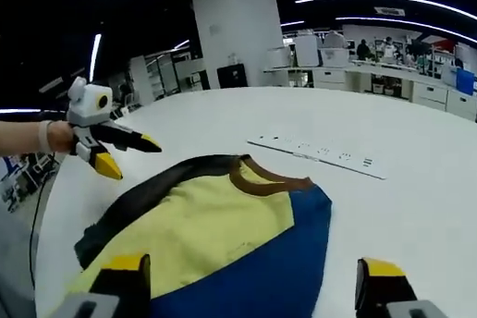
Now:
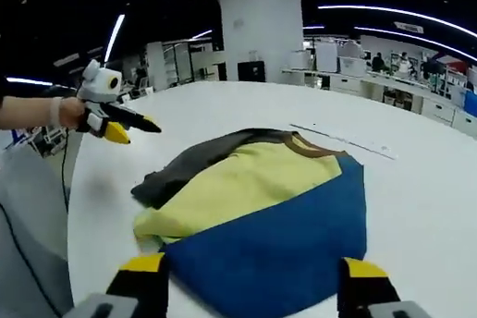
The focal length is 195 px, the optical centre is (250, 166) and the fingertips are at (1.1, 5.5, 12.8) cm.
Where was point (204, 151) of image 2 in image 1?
[140, 193]
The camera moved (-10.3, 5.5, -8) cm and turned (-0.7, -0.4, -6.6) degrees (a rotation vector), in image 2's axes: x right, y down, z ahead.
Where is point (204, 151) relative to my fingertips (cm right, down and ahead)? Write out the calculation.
Same point in image 1: (140, 193)
Lens distortion: too large to triangulate
Depth ≈ 35.4 cm
Right of the camera ≈ -8.5 cm
Down from the camera ≈ -2.8 cm
From the fingertips = (right, down, depth) - fingertips = (-8.5, -2.8, 35.4) - (1.1, 5.5, 12.8) = (-9.6, -8.3, 22.6) cm
Between the fingers? no
